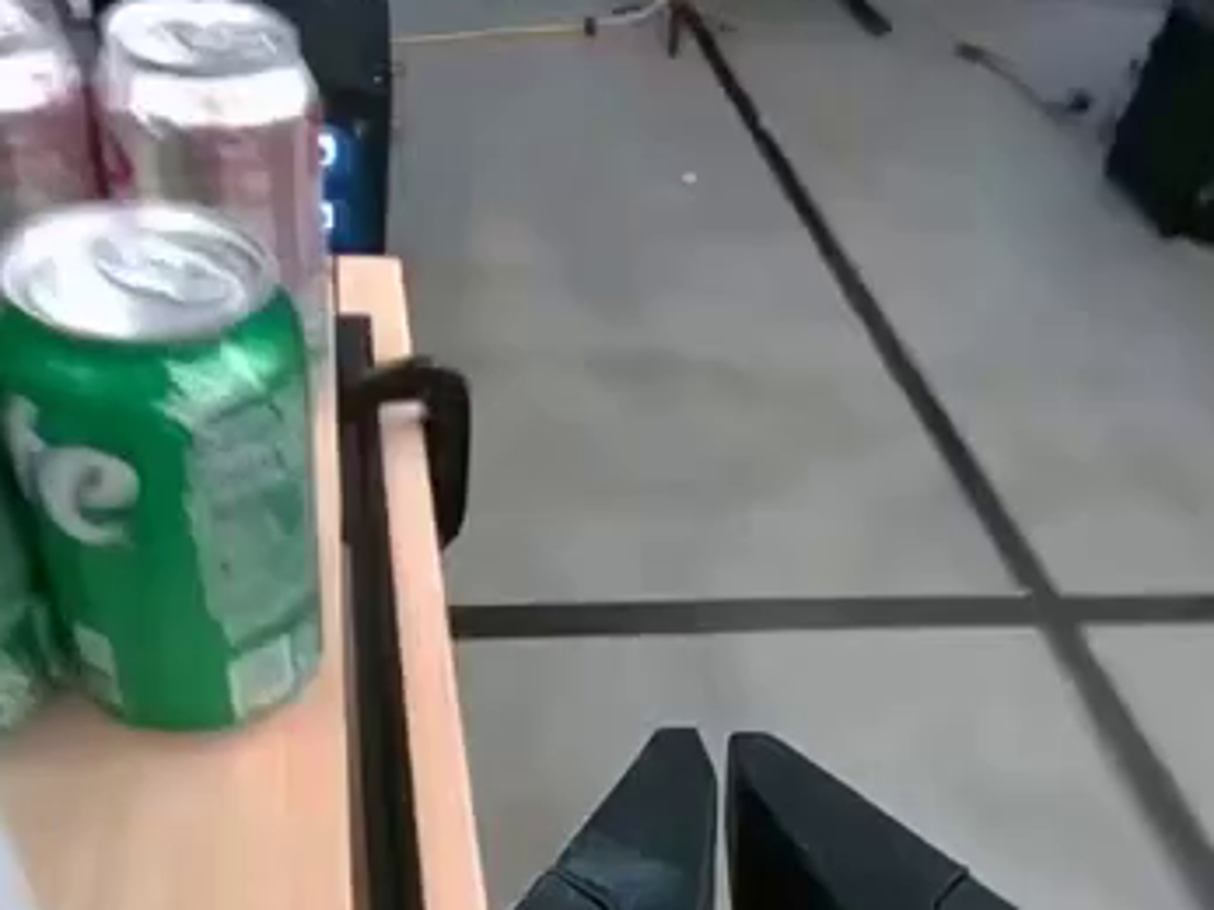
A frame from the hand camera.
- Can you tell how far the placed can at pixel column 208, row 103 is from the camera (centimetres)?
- 32 centimetres
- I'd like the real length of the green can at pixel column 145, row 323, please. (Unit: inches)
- 5 inches
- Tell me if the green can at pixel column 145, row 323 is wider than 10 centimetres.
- nope
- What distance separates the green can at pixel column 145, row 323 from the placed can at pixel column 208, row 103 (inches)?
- 5 inches
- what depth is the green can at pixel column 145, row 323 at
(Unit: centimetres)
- 22 centimetres
